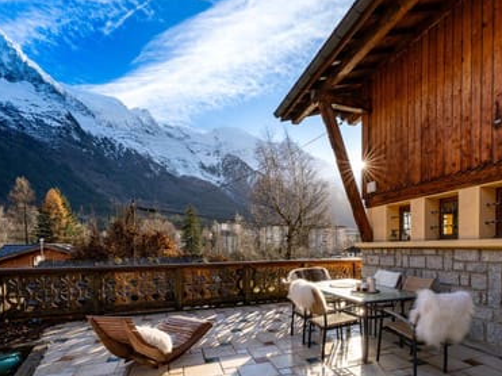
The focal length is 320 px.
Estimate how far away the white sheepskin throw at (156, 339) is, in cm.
303.0
